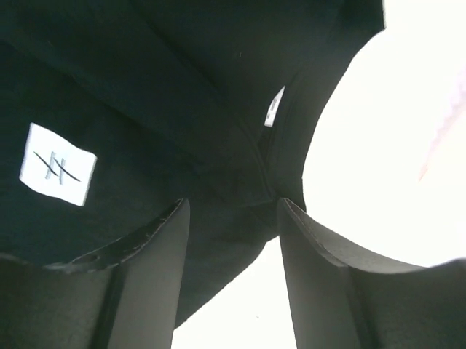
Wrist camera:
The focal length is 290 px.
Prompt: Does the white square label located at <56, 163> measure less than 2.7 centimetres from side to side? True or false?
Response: false

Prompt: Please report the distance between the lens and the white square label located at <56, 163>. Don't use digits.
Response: twenty-one centimetres

